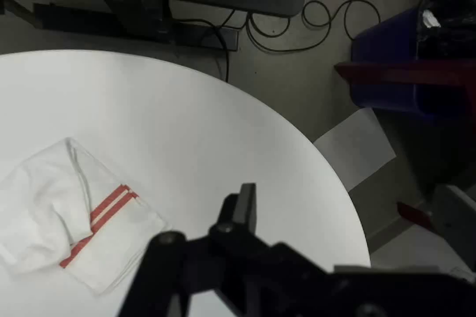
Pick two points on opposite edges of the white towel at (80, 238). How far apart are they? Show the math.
True size ≈ 20.2 cm
Edges: (8, 175), (123, 275)
Size in the image = √((123 - 8)² + (275 - 175)²) = 152 px
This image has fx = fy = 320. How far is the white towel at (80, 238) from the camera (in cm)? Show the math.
Distance from the camera = focal length × true size / size in the image = 320 × 20.2 / 152 = 42.5 cm
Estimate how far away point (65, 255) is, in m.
0.455
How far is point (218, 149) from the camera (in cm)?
49.4
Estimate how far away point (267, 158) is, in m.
0.515
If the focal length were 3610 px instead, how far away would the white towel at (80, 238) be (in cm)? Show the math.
Distance from the camera = focal length × true size / size in the image = 3610 × 20.2 / 152 = 479.8 cm
